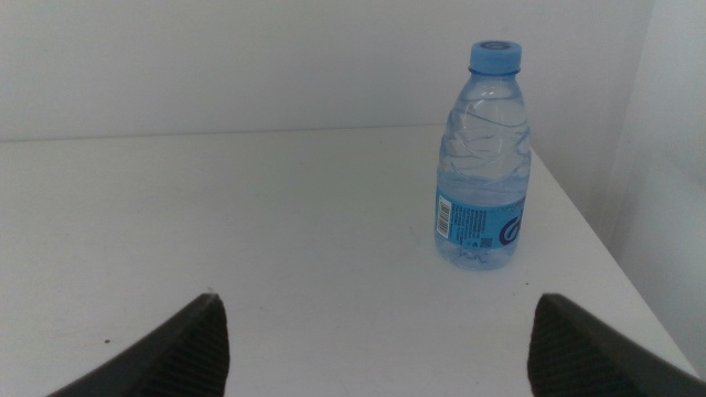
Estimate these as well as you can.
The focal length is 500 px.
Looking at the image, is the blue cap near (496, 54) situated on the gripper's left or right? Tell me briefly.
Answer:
Right!
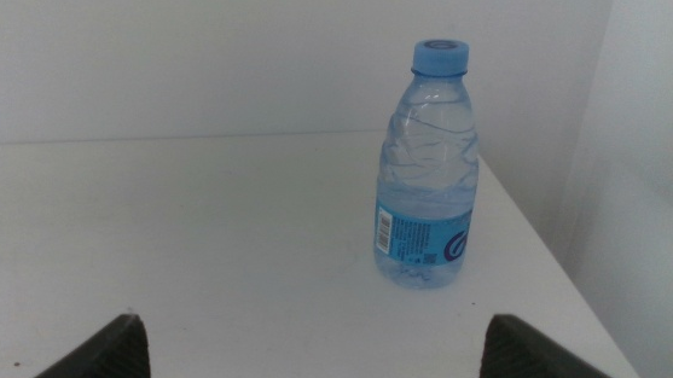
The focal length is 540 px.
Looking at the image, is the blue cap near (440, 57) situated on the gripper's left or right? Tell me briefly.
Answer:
Right!
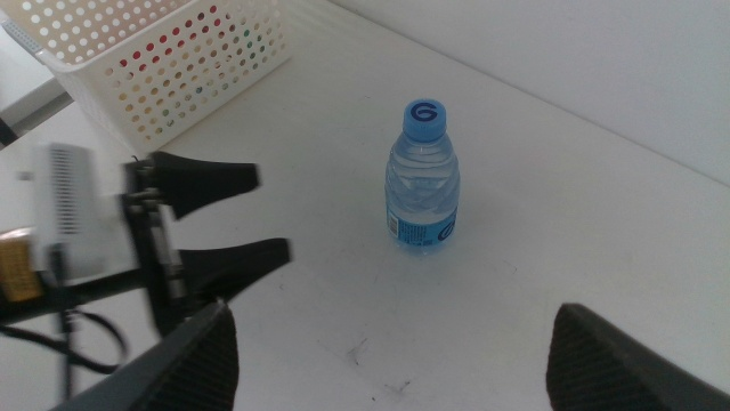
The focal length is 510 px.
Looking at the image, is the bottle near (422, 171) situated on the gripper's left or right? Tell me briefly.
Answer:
Right!
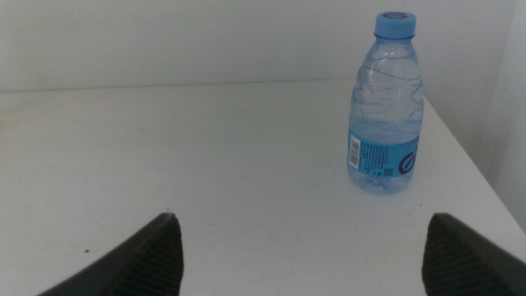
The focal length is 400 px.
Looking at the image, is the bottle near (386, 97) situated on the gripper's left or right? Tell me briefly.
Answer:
Right!
